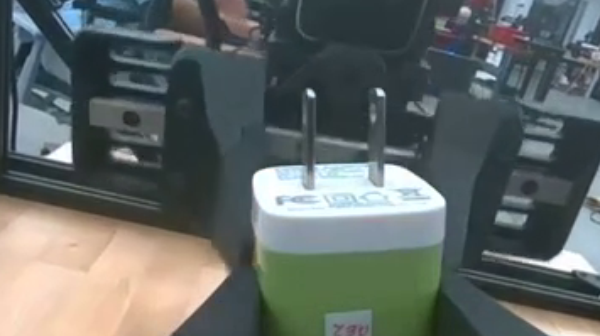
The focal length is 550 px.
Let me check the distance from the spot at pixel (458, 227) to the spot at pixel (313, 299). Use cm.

~8.7 cm

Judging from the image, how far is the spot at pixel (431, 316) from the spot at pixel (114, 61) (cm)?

~14.5 cm

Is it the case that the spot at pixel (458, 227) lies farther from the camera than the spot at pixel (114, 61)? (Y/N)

N

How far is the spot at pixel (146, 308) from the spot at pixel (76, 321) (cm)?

~5.6 cm

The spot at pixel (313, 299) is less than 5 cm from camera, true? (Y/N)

N

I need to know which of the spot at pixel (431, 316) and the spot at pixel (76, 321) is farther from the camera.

The spot at pixel (76, 321)

